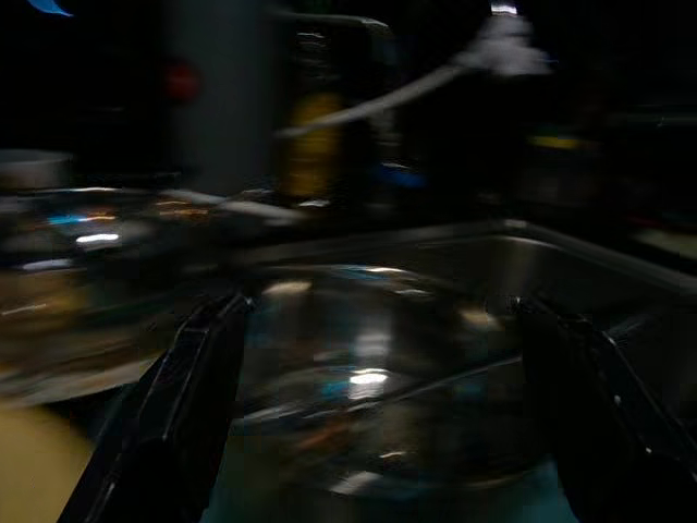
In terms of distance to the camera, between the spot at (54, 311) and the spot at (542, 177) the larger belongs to the spot at (542, 177).
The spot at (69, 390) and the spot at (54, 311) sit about 4.5 centimetres from each other.
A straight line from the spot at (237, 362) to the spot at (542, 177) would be 86.8 centimetres long.
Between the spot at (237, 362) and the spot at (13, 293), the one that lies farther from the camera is the spot at (13, 293).
